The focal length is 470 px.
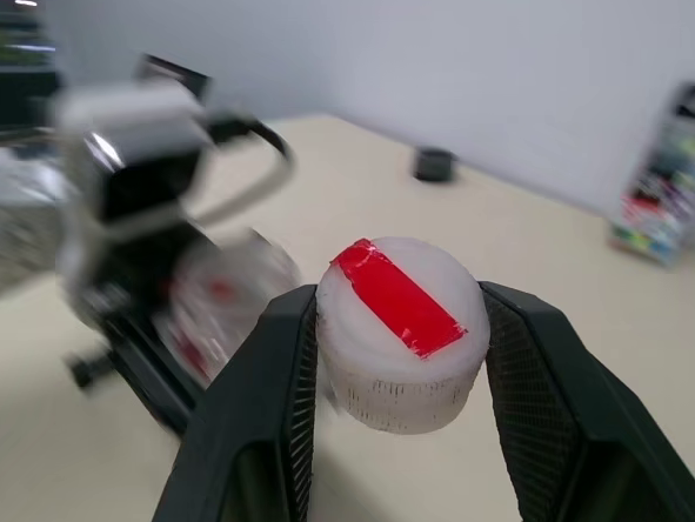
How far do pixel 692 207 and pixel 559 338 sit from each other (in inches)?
21.65

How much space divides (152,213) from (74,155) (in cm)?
3.4

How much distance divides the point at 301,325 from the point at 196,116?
13.3cm

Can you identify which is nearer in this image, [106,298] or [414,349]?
[414,349]

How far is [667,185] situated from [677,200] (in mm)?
21

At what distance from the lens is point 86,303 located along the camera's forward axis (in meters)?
0.200

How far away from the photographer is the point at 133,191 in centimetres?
17.0

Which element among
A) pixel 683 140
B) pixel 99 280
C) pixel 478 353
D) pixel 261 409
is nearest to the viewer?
pixel 261 409

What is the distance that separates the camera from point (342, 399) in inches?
3.64

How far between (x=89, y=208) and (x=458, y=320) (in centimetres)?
15.0

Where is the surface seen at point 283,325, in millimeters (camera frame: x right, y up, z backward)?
(-10, -11, -76)

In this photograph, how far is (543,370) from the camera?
6.7cm

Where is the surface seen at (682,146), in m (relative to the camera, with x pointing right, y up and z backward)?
(0.376, 0.129, -0.510)

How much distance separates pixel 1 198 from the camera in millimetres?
195

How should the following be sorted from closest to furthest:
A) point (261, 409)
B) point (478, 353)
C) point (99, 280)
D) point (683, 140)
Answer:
1. point (261, 409)
2. point (478, 353)
3. point (99, 280)
4. point (683, 140)

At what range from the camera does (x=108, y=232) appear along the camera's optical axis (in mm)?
181

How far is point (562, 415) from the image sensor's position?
6.1cm

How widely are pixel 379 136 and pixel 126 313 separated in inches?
28.51

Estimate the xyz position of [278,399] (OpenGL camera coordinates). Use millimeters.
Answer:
(-9, -19, -63)

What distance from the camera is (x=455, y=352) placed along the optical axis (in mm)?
81

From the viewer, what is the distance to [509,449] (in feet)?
0.256

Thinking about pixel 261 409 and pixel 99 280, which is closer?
pixel 261 409
